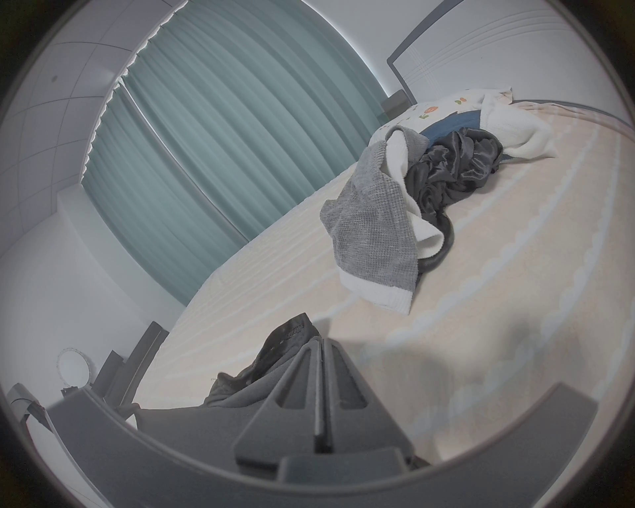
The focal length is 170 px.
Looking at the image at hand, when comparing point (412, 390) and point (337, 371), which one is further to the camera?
point (412, 390)

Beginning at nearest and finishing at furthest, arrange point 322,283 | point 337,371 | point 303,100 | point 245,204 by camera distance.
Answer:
point 337,371
point 322,283
point 303,100
point 245,204

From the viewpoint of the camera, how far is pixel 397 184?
149mm

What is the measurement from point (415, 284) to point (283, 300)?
226mm

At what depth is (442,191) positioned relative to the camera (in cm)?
20.4

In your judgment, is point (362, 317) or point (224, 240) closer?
point (362, 317)

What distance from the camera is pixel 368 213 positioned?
181mm

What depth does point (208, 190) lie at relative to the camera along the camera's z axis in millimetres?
1314

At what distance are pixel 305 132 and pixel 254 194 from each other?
0.652m

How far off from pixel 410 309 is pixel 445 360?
0.060 m

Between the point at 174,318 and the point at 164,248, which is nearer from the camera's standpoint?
the point at 164,248

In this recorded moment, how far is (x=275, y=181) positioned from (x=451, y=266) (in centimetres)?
140.4

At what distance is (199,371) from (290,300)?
0.287m

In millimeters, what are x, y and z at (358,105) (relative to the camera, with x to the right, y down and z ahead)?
(325, -1183, 1086)

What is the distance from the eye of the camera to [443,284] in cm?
14.7

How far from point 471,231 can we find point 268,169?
4.636ft

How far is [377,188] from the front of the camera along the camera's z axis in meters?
0.158

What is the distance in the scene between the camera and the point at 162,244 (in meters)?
1.557

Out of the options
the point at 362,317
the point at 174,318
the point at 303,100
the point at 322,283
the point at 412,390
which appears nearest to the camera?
the point at 412,390

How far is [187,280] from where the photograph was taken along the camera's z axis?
6.080 ft

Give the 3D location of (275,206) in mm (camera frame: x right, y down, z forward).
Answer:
(-359, -411, 1435)

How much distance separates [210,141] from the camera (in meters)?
1.104

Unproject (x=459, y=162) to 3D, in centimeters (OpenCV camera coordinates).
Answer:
(19.2, -12.5, 17.3)
